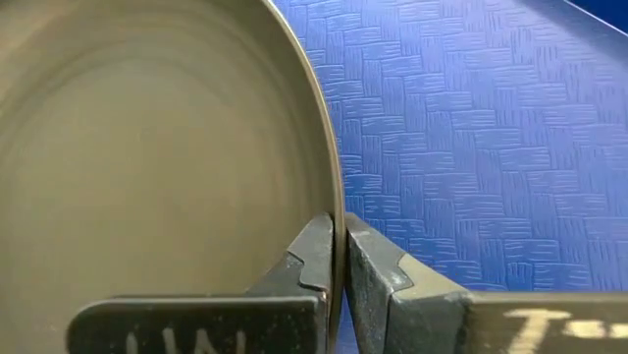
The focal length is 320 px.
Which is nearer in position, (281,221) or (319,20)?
(281,221)

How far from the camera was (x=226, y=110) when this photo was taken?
0.412 ft

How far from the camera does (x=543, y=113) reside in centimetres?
12.5

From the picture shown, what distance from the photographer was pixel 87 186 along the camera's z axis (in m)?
0.14

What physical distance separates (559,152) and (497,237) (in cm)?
4.0

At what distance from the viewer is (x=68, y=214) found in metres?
0.14

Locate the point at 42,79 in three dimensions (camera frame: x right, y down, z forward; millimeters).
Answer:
(-121, -43, 140)

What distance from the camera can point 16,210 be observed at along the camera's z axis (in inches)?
5.46

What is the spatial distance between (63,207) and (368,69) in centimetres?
15.0

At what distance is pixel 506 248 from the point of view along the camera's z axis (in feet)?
0.39

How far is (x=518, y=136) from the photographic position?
12.5 centimetres

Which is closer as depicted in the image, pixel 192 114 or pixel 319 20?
pixel 192 114

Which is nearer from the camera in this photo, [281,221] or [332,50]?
[281,221]

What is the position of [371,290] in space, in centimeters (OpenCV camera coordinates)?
(1.3, 2.5, 7.1)

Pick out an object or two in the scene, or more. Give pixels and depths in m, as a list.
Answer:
- plate [147, 147]: 0.133 m
- tray [471, 128]: 0.131 m

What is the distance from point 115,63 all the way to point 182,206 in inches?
2.75

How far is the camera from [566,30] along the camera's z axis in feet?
0.42

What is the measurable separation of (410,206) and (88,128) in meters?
0.14
